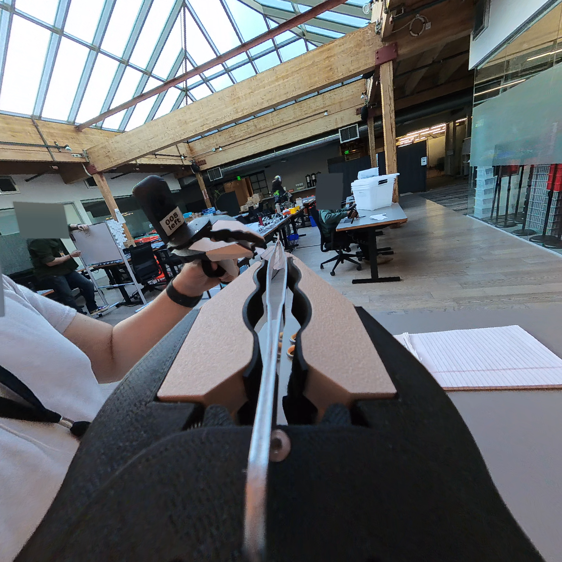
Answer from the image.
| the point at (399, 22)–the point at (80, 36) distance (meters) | 5.90 |
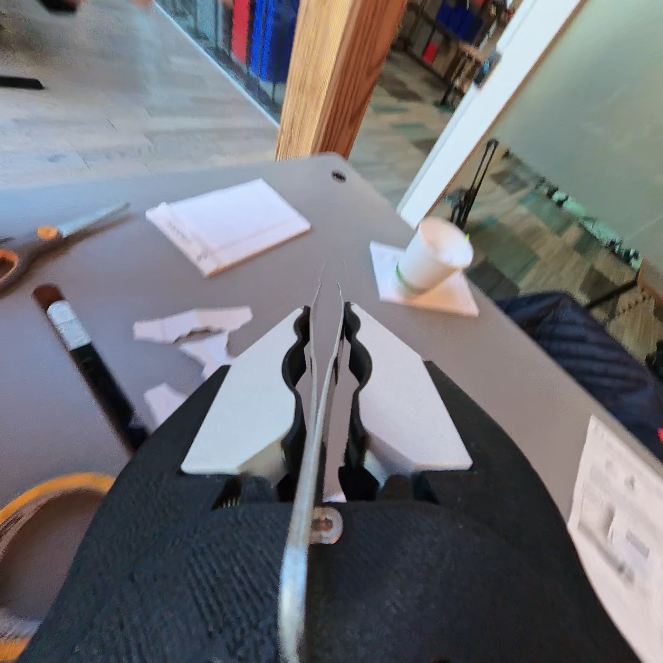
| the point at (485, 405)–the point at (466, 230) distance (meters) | 3.03 |
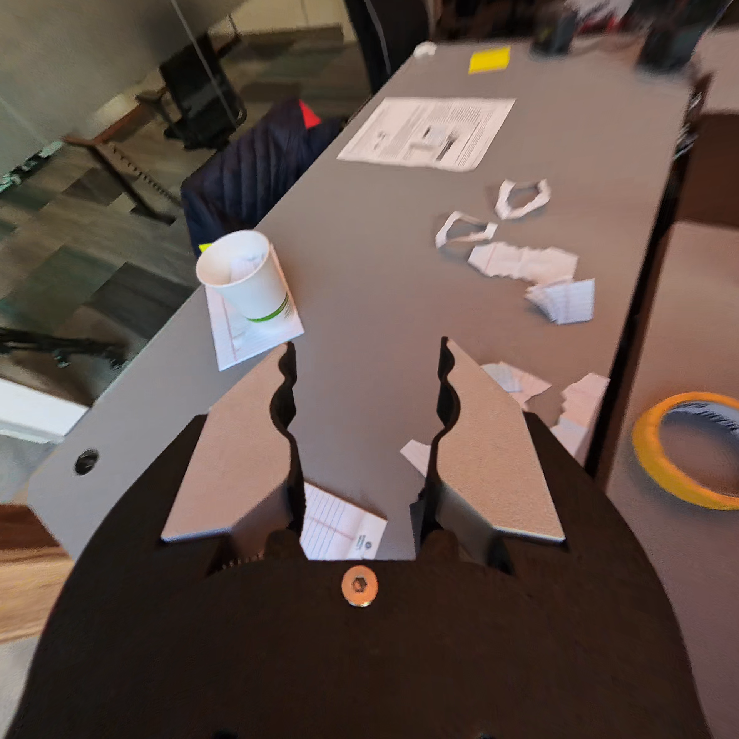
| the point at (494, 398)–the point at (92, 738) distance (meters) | 0.10 |
